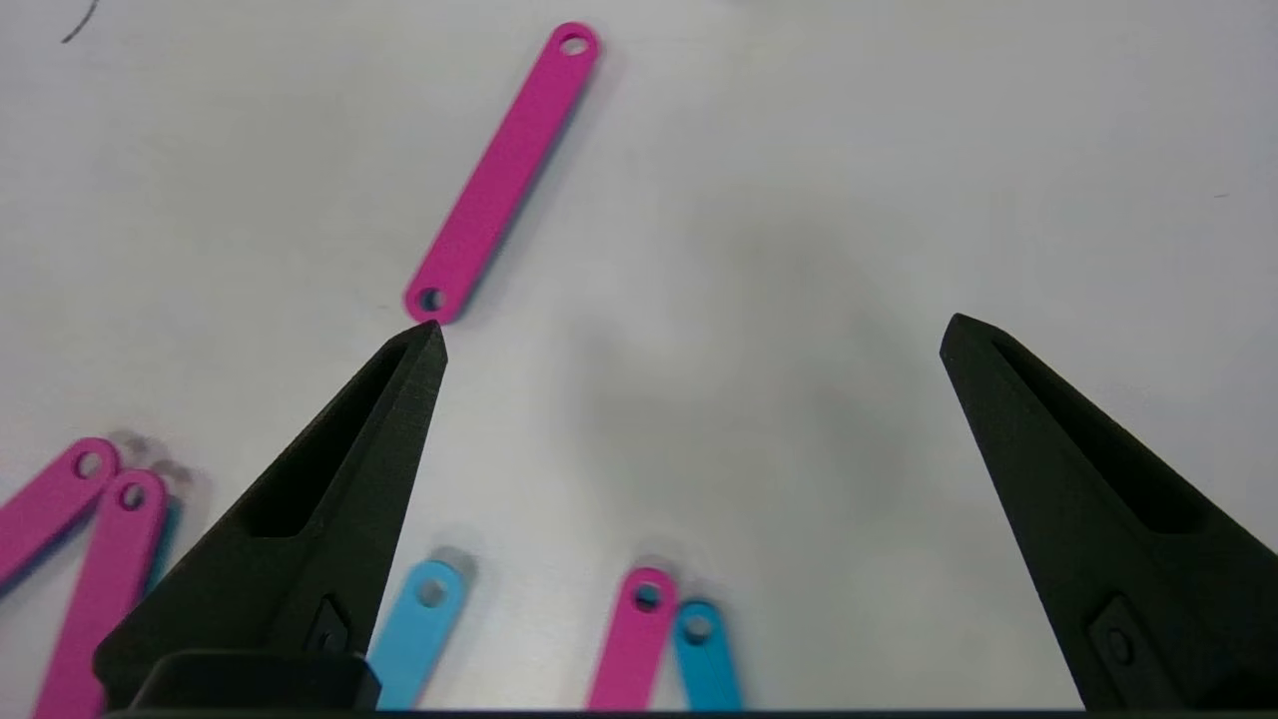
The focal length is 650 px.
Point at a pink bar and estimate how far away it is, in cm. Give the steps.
Pixel: (472, 231)
Endpoints: (479, 160), (528, 189)
Size in the image = sqrt((528 - 479)^2 + (189 - 160)^2) = 57 px
Physical size ≈ 2.2 cm
Distance = focal length * physical size / size in the image = 650 * 2.2 / 57 = 25.1 cm
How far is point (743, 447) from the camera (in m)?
0.235
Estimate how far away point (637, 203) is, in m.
0.252
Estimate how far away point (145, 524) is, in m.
0.218
